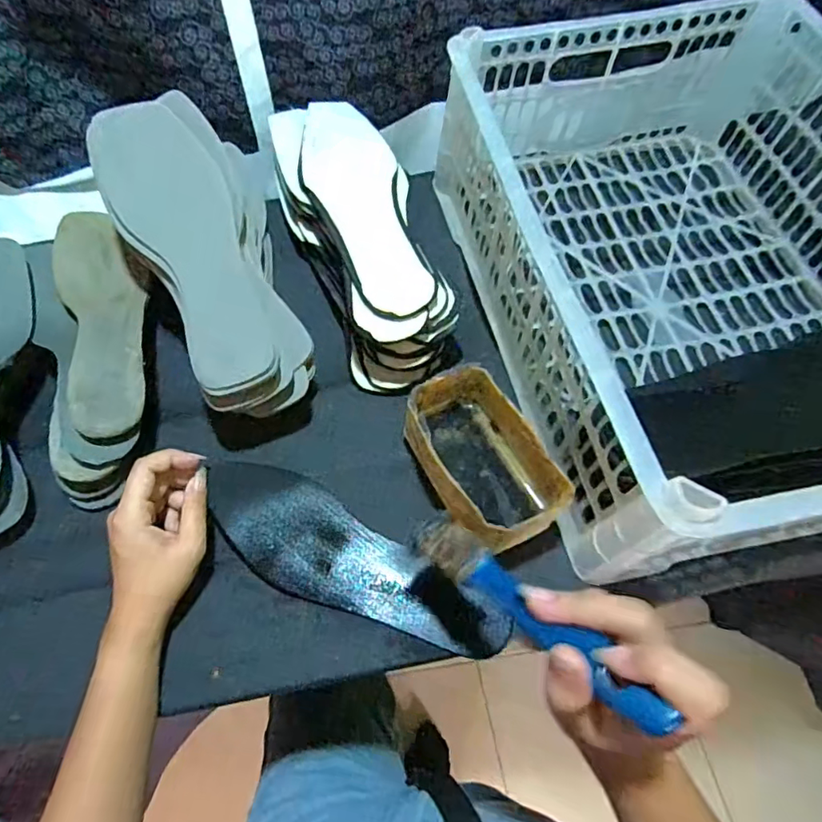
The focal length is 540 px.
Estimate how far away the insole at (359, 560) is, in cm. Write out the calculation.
Opposite edges: (210, 463), (483, 658)
Actual size parallel to the image plane ≈ 24.7 cm
Size in the image = √((483 − 210)² + (658 − 463)²) = 335 px
Depth = focal length × actual size / size in the image = 540 × 24.7 / 335 = 39.8 cm
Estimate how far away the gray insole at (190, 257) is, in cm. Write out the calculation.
Opposite edges: (141, 103), (230, 391)
Actual size parallel to the image plane ≈ 23.0 cm
Size in the image = √((230 − 141)² + (391 − 103)²) = 301 px
Depth = focal length × actual size / size in the image = 540 × 23.0 / 301 = 41.3 cm
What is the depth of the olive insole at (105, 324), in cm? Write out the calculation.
Opposite edges: (88, 212), (114, 437)
Actual size parallel to the image plane ≈ 19.5 cm
Size in the image = √((114 − 88)² + (437 − 212)²) = 226 px
Depth = focal length × actual size / size in the image = 540 × 19.5 / 226 = 46.6 cm
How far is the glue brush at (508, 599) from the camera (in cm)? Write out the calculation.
Opposite edges: (425, 527), (680, 729)
Actual size parallel to the image plane ≈ 16.0 cm
Size in the image = √((680 − 425)² + (729 − 527)²) = 325 px
Depth = focal length × actual size / size in the image = 540 × 16.0 / 325 = 26.6 cm
